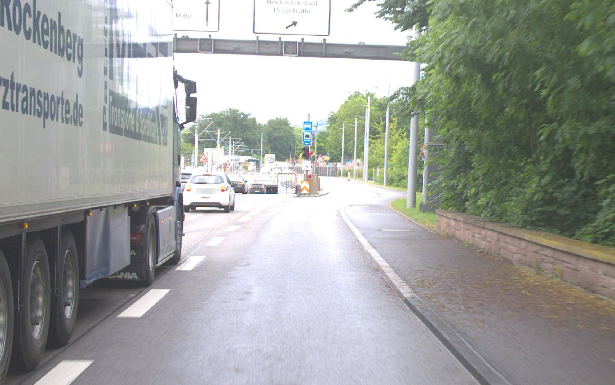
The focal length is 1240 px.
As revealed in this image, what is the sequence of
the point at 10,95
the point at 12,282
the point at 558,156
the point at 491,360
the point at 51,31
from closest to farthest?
the point at 10,95, the point at 12,282, the point at 51,31, the point at 491,360, the point at 558,156

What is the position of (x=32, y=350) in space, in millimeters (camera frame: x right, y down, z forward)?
(-1937, 1109, 8718)

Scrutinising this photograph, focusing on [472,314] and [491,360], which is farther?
[472,314]

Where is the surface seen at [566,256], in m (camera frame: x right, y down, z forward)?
(3.33, 0.81, 15.85)

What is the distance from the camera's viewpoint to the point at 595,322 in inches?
469

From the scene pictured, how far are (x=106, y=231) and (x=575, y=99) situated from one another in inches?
324

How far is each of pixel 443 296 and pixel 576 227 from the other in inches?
197

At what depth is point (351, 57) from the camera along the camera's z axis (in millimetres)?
42012

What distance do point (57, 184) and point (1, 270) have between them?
1.39 m

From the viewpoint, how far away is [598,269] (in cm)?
1424

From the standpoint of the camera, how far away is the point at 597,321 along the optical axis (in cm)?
1204

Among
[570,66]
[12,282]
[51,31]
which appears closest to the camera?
[12,282]

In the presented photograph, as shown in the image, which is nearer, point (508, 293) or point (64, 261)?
point (64, 261)

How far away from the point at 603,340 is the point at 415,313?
3369 mm

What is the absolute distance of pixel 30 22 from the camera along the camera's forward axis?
26.5 ft

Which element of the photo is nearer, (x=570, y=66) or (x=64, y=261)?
(x=64, y=261)

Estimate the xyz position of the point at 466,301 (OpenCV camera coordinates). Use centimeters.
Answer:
(182, 124, 1415)

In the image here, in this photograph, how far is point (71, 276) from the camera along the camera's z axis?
404 inches

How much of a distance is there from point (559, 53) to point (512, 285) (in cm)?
425

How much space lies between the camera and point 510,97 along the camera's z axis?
2012 centimetres

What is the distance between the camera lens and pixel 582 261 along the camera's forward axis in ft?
48.9

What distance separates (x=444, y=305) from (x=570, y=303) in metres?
1.38

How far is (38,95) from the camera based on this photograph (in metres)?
8.40
